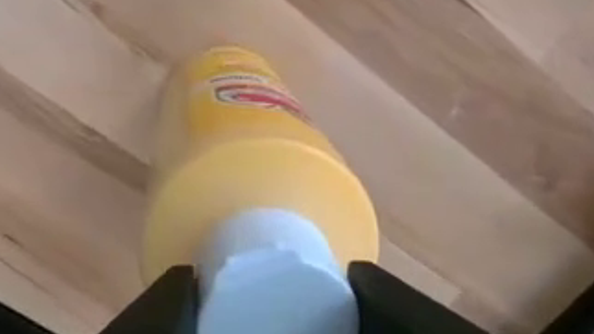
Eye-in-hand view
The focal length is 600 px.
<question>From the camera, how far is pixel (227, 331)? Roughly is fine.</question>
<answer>The distance from the camera to pixel (227, 331) is 4 in.</answer>
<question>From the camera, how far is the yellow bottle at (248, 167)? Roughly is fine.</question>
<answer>The distance from the camera to the yellow bottle at (248, 167) is 4 in.</answer>
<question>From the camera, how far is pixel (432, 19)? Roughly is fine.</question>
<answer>The distance from the camera to pixel (432, 19) is 10 in.</answer>
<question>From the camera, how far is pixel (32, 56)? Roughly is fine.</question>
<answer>The distance from the camera to pixel (32, 56) is 9 in.</answer>
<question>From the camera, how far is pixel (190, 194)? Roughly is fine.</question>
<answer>The distance from the camera to pixel (190, 194) is 4 in.</answer>
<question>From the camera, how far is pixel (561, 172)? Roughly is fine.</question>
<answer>The distance from the camera to pixel (561, 172) is 11 in.</answer>
